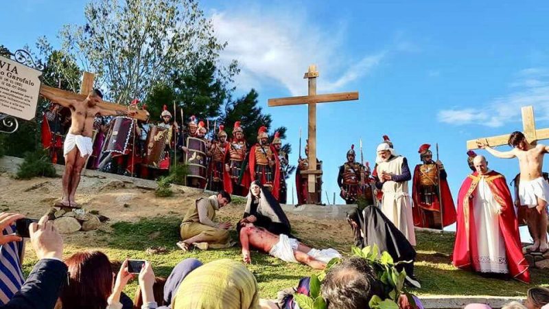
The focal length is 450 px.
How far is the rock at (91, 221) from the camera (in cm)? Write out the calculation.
Opposite edges: (81, 223), (101, 223)
True span ~ 32.7 cm
Span in pixels = 101 - 81 = 20 px
Distance from the camera = focal length * true span / span in pixels = 450 * 32.7 / 20 = 735.8 cm
